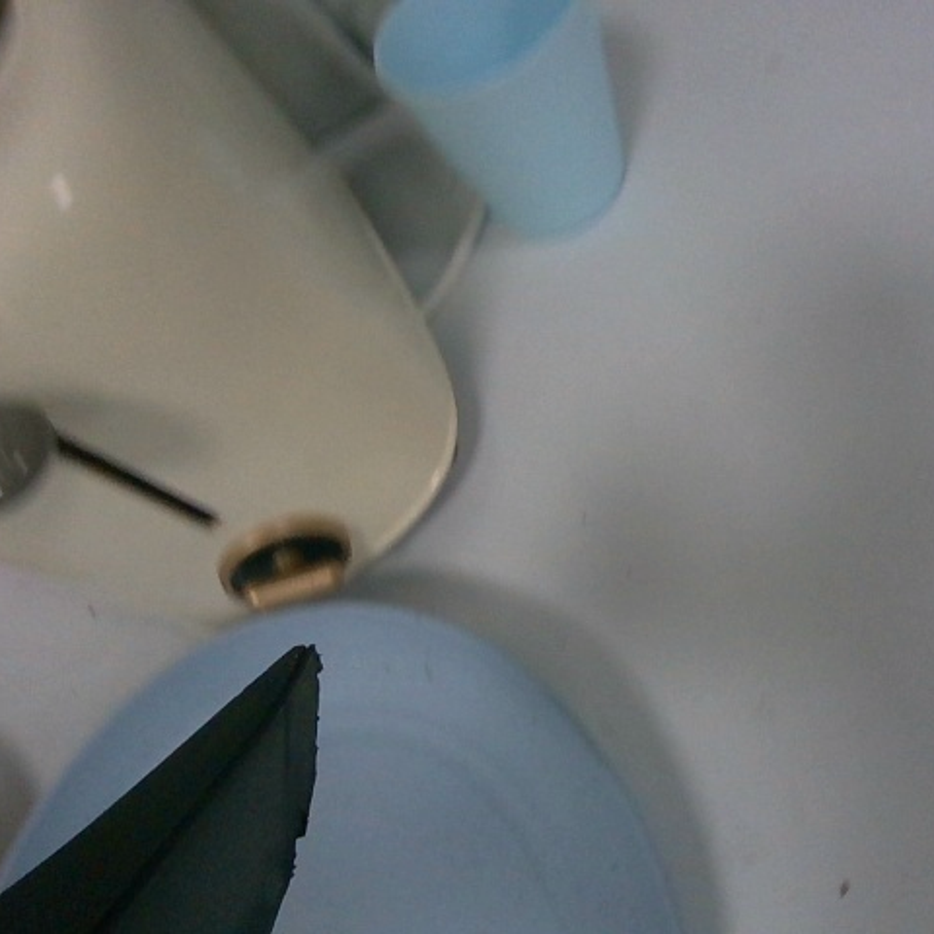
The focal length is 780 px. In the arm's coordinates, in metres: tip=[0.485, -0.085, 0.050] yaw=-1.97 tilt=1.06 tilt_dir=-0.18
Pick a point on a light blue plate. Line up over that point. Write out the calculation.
Light blue plate: at (467, 812)
Going straight down, the gripper lands at: (738, 775)
Offset right in the picture ≈ -0.077 m
Offset up in the picture ≈ -0.008 m
Picture right, in the arm's axes = (cos(yaw), sin(yaw)) = (cos(-1.97), sin(-1.97)) = (-0.389, -0.921)
Picture up, in the arm's axes = (-sin(yaw), cos(yaw)) = (0.921, -0.389)
Move = offset right × picture right + offset up × picture up = -0.077 × (-0.389, -0.921) + (-0.008) × (0.921, -0.389) = (0.023, 0.074) m
Target = tip + move = (0.485, -0.085) + (0.023, 0.074) = (0.508, -0.011) m
Distance to move = √(0.023² + 0.074²) = 0.077 m
Lined up to begin with (within 0.02 m)? 0.077 ≥ 0.02, so no
